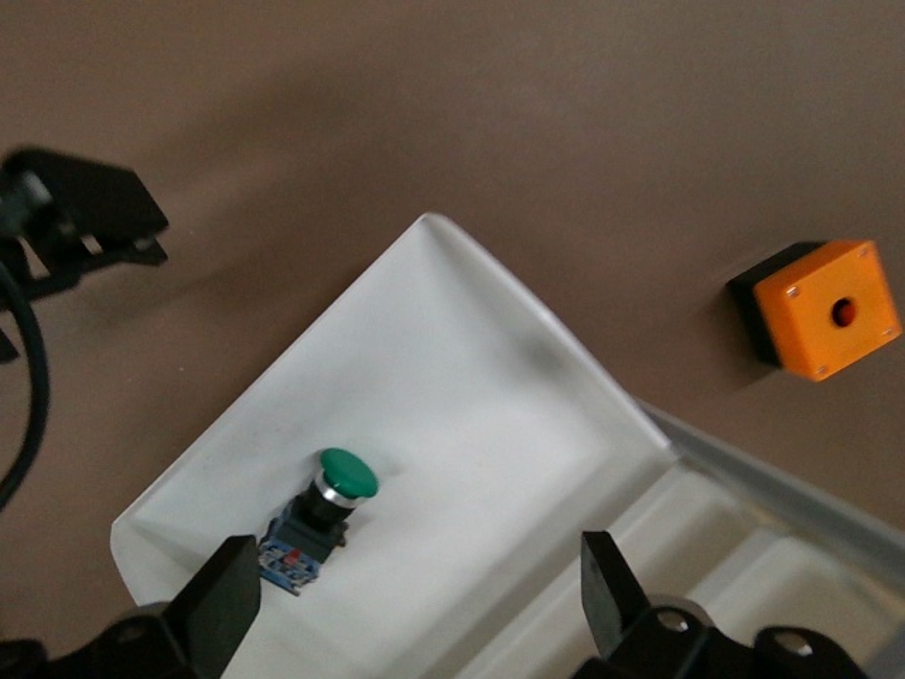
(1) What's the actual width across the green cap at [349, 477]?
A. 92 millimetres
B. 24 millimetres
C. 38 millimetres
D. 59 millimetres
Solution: B. 24 millimetres
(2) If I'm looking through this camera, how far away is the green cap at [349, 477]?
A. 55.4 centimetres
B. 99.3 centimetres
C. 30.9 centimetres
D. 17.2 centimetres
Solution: C. 30.9 centimetres
